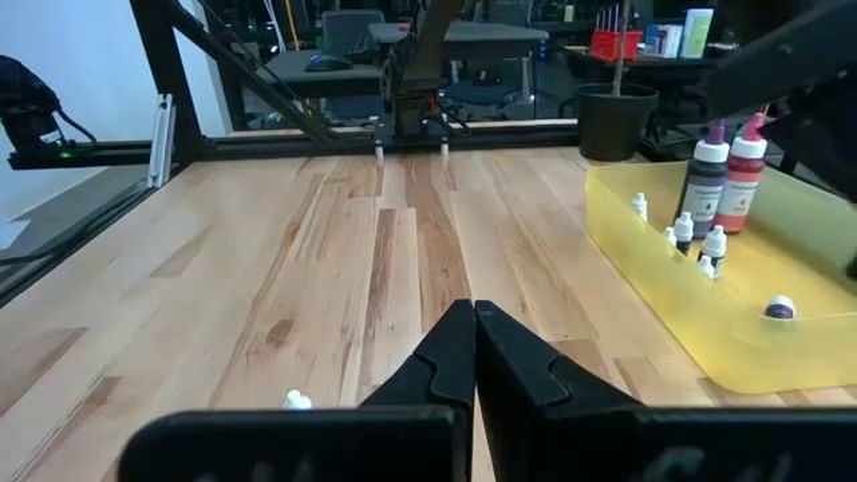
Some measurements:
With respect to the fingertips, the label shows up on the right side of the frame.
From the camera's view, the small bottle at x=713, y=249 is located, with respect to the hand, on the right.
